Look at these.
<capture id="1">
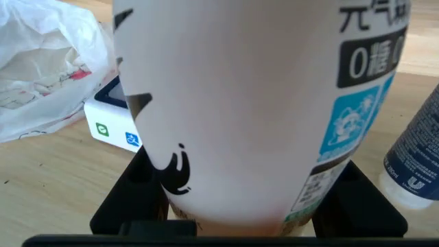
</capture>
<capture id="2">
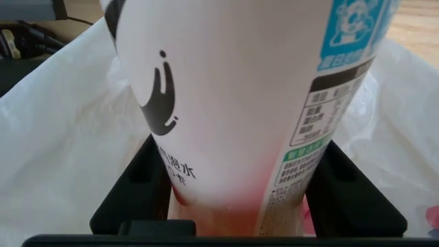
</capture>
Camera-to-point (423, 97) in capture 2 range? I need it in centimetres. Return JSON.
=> {"result_cm": 12.7}
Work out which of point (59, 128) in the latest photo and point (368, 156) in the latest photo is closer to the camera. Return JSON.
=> {"result": "point (59, 128) in the latest photo"}
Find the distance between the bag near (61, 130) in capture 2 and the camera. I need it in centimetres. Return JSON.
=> {"result_cm": 10.7}
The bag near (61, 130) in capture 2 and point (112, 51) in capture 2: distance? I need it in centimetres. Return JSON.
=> {"result_cm": 4.8}
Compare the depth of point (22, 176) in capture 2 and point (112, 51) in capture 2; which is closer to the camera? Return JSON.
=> {"result": "point (22, 176) in capture 2"}
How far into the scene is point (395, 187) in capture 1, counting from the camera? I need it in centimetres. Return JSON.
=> {"result_cm": 21.9}
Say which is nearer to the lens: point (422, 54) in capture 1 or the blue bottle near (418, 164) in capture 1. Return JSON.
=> {"result": "blue bottle near (418, 164) in capture 1"}
